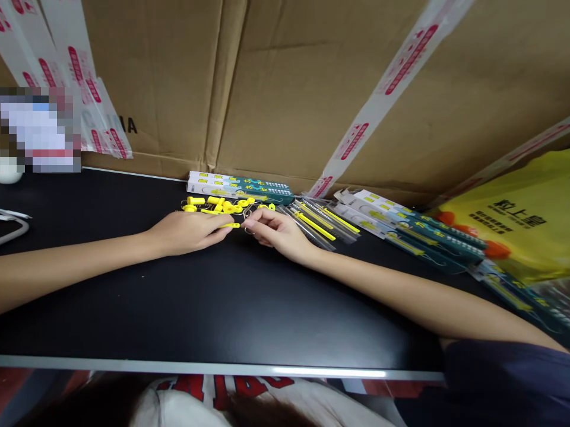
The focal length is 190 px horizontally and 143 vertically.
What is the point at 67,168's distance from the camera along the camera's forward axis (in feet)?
0.850

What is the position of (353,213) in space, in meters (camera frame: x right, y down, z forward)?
(0.131, 0.000, 0.466)

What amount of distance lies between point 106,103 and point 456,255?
0.658m

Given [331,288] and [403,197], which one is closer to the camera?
[331,288]

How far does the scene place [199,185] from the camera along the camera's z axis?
1.157 ft

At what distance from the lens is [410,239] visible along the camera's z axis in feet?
1.445

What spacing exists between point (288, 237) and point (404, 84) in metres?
0.337

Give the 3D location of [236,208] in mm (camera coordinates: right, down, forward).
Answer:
(-90, -12, 358)

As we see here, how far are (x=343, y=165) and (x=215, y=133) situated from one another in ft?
0.887

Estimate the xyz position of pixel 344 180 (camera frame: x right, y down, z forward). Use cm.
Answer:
(12.0, -9.5, 49.3)

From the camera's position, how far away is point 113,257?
0.553 ft

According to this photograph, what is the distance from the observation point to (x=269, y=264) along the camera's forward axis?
27.6 centimetres

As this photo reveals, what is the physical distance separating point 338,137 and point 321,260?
0.963 feet

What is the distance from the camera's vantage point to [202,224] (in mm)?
230

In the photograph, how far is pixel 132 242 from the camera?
0.618 ft

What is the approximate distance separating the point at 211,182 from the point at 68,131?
297mm

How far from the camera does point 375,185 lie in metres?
0.528

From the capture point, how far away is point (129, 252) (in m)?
0.183

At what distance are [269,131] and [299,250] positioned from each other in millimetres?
273

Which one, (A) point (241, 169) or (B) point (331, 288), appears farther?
(A) point (241, 169)
